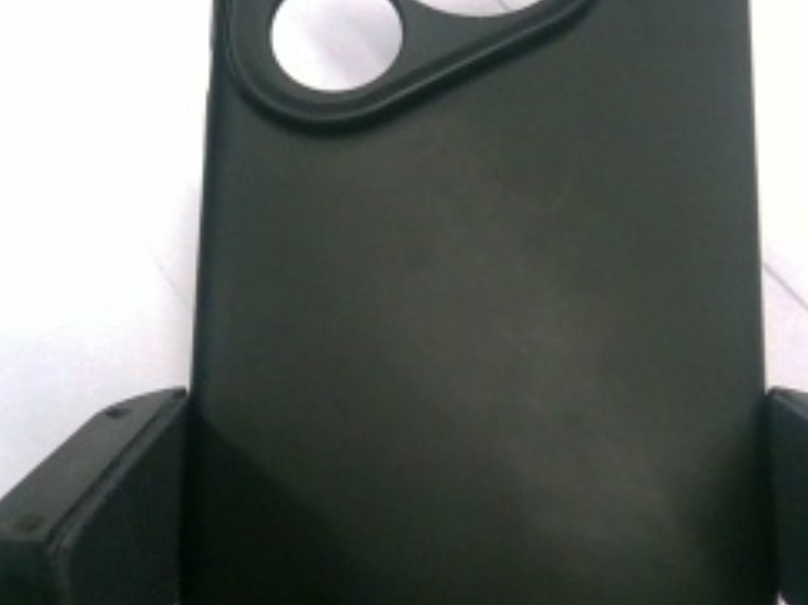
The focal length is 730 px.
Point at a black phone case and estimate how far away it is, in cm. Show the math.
Location: (480, 576)
Edges: (194, 393), (759, 393)
Span in the image = 759 - 194 = 565 px
Physical span ≈ 6.7 cm
Depth = focal length · physical span / span in the image = 730 · 6.7 / 565 = 8.7 cm
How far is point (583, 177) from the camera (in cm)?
8.7
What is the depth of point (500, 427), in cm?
8.3
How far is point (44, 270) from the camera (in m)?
0.15
